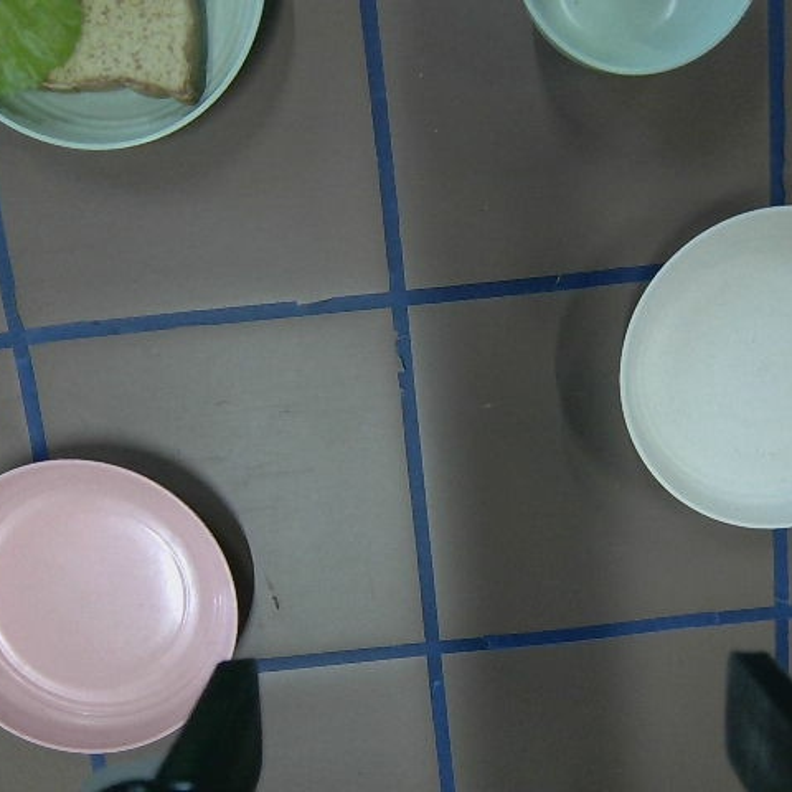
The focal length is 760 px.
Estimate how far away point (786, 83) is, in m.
0.468
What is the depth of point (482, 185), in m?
0.476
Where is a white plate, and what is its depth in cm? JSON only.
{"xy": [779, 368], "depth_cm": 49.2}
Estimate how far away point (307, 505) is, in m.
0.513
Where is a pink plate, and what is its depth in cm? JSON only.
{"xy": [83, 603], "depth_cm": 52.2}
